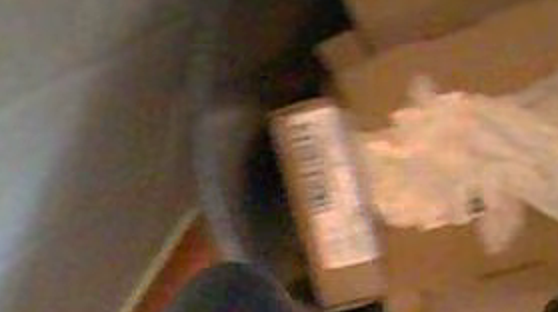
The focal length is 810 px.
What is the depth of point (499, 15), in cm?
45.9
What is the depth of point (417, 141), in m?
0.479
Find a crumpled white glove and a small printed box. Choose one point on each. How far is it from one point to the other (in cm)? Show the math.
Crumpled white glove: at (497, 147), depth ≈ 47.5 cm
Small printed box: at (325, 201), depth ≈ 47.0 cm
Gap across the image ≈ 10.6 cm
Depth gap = 47.5 − 47.0 = 0.5 cm
Total distance = √(gap across the image² + depth gap²) = √(10.6² + 0.5²) = 10.6 cm
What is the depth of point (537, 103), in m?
0.465
